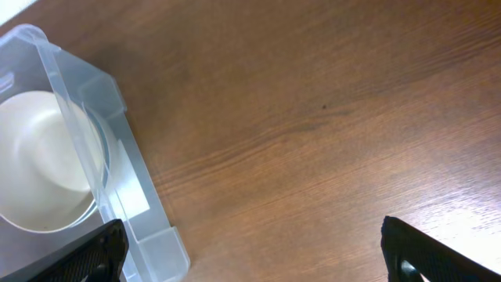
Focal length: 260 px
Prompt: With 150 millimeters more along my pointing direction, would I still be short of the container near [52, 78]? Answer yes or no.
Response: Yes.

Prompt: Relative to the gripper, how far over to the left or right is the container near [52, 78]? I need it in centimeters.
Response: 22.7 centimeters to the left.

